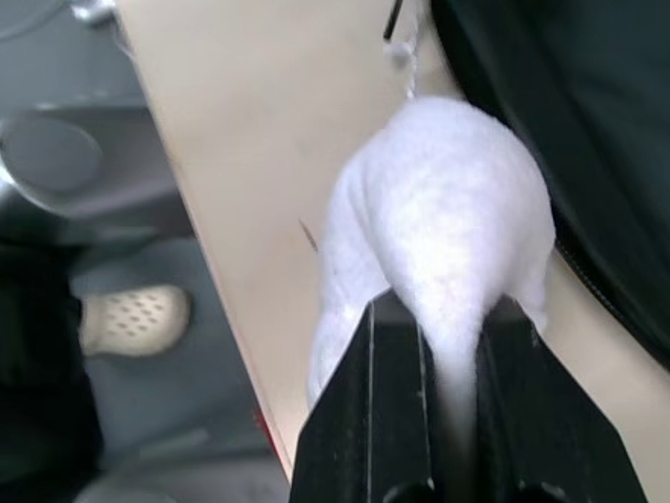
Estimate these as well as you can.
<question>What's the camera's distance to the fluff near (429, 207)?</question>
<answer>0.084 m</answer>
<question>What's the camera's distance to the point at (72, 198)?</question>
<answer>0.373 m</answer>
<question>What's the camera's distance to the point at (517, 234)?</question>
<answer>0.085 m</answer>
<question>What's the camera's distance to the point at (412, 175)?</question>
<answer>0.089 m</answer>
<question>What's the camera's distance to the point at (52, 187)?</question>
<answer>0.367 m</answer>
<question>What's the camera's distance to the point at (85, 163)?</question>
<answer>0.379 m</answer>
